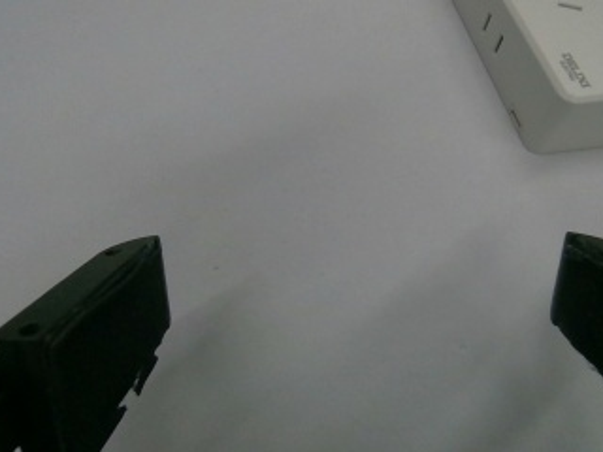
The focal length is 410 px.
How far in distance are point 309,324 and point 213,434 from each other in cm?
3.6

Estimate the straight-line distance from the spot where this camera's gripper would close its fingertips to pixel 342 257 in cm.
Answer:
0.9

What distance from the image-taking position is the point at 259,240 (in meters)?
0.126

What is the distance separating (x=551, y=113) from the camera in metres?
0.124

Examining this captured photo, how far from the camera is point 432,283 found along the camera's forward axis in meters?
0.117

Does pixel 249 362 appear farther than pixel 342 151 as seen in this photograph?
No

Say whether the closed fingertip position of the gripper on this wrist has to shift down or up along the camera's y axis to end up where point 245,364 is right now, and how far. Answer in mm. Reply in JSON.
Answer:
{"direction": "down", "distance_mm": 29}

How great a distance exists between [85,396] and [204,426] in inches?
1.86

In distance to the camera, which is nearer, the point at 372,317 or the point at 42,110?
the point at 372,317

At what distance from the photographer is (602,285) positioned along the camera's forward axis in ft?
0.238

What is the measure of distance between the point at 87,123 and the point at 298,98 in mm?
78

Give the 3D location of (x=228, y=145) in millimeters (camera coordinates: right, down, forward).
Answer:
(-25, -28, 144)

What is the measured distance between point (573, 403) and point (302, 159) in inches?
4.11

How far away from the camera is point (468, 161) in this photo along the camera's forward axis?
0.137 m

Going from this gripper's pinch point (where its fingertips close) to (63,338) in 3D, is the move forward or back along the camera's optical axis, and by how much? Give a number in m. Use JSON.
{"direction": "back", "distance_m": 0.055}

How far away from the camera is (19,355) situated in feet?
0.182

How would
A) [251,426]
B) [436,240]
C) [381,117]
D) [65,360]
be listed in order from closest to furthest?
[65,360] → [251,426] → [436,240] → [381,117]

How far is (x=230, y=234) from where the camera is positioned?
0.127 metres

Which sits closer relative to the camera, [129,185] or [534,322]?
[534,322]

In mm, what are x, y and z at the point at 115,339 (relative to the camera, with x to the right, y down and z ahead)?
(-31, 19, 70)

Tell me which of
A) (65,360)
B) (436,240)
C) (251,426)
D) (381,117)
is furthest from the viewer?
(381,117)

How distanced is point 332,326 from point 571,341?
0.185 ft

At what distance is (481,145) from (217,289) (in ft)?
0.330

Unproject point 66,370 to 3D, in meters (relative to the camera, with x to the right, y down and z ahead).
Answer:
(-0.033, 0.020, 0.059)

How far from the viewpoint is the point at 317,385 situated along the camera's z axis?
105 millimetres

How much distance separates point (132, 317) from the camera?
0.245 ft

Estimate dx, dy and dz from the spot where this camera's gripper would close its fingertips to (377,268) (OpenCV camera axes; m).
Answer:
(0.009, 0.005, 0.007)
